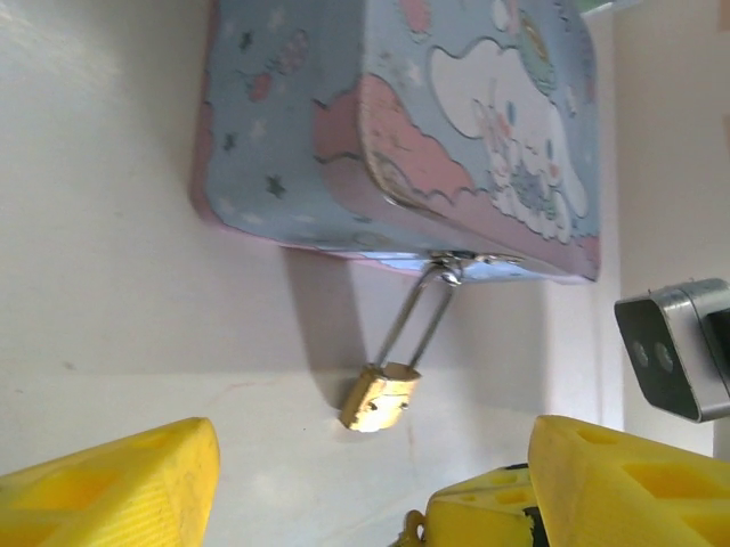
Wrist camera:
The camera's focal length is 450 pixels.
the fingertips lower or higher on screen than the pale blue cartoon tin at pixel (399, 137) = lower
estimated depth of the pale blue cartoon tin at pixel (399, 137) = 3.9 inches
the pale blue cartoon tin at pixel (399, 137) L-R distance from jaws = 0.2 inches to the right
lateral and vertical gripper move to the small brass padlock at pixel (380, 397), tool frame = 0.1 inches to the right, 1.9 inches down
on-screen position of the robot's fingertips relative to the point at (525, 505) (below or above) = above
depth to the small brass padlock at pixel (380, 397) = 6.9 inches
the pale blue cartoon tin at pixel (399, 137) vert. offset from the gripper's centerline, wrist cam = 2.2 inches up
